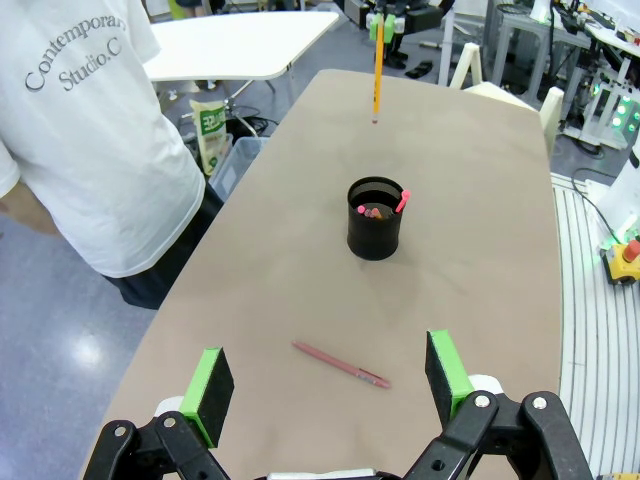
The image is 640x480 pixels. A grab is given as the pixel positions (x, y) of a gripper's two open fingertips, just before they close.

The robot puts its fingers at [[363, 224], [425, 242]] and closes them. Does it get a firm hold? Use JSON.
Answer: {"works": false, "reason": "misses"}

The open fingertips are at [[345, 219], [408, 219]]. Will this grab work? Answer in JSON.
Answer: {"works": true}

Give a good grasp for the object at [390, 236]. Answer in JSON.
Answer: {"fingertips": [[345, 218], [409, 221]]}

